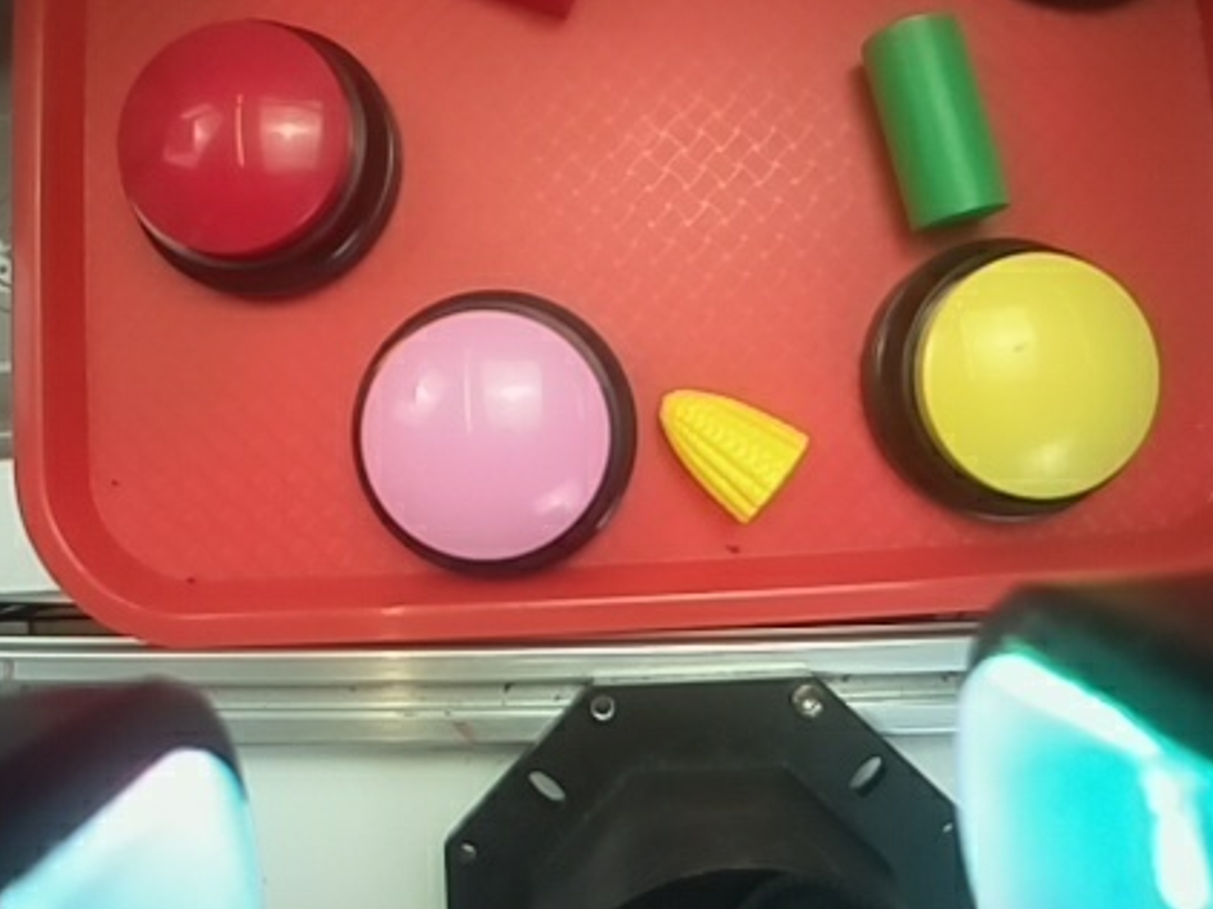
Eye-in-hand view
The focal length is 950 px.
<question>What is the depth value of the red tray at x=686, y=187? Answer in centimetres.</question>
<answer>Approximately 30.2 cm.</answer>
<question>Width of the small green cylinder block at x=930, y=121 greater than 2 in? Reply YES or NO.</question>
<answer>NO.</answer>
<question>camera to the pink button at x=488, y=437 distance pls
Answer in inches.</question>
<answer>Close to 10.4 in.</answer>
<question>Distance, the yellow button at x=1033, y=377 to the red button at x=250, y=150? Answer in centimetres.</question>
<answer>I get 23.2 cm.</answer>
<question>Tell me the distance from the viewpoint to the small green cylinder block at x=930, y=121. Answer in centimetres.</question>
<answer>Somewhere near 27.6 cm.</answer>
